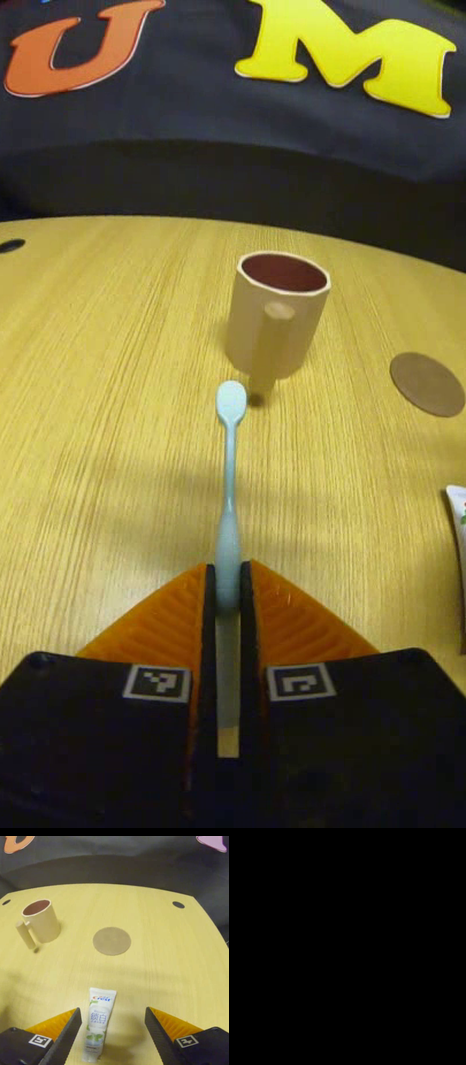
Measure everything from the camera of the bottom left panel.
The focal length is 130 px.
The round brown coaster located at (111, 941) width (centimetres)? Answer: 9.3 centimetres
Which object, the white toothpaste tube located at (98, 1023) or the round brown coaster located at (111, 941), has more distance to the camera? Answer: the round brown coaster
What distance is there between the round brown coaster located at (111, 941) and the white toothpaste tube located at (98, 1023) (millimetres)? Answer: 211 millimetres
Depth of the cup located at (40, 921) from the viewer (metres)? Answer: 0.243 metres
